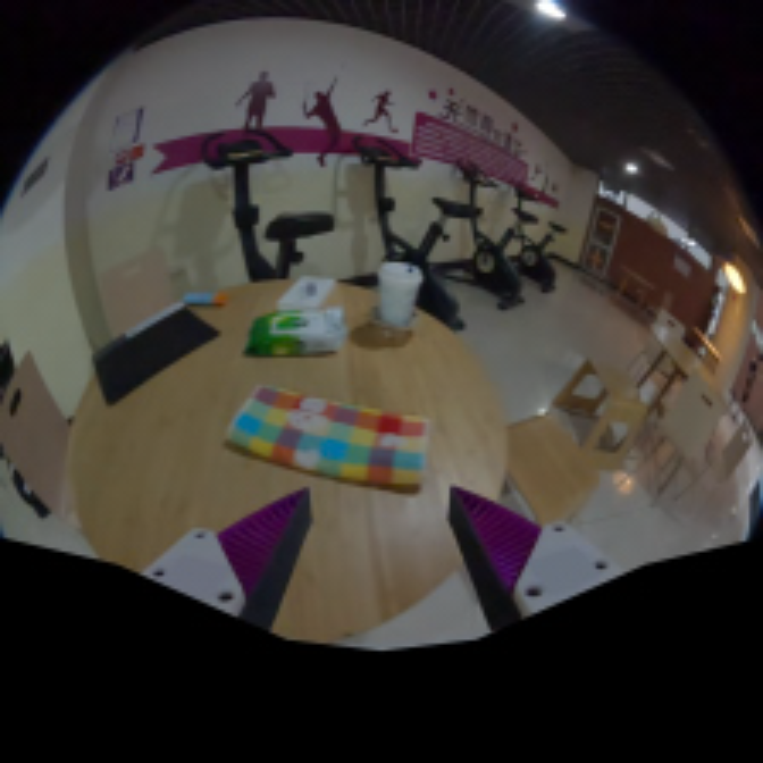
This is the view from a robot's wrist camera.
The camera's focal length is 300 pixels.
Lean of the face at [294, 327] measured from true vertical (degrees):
86
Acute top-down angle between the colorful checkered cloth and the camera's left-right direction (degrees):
8
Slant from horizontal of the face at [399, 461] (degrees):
7
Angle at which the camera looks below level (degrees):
40
